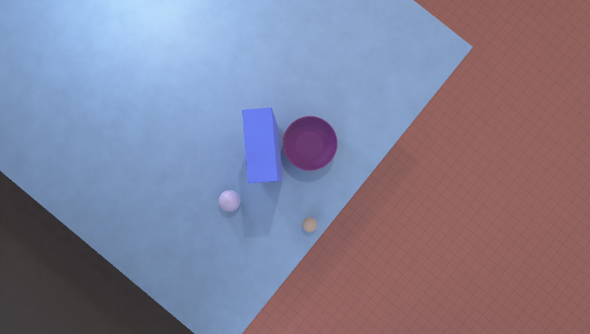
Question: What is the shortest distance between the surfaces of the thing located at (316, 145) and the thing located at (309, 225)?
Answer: ~5.0 inches

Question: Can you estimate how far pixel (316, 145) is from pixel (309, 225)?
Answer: ~8.6 inches

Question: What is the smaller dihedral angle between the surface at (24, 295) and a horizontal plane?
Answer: ~90 deg

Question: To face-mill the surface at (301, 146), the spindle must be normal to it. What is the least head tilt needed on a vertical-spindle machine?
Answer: ~0 deg

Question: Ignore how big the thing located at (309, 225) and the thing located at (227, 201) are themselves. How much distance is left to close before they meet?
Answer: ~6.9 inches

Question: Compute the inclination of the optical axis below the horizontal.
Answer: ~88 deg

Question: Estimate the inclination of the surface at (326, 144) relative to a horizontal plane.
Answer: ~37 deg

